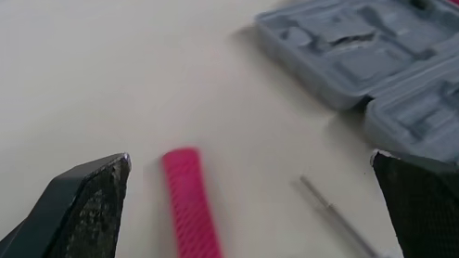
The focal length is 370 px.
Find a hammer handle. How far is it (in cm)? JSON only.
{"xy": [196, 236], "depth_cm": 18.6}
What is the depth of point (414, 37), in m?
0.335
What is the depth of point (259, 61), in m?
0.305
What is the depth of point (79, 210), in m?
0.068
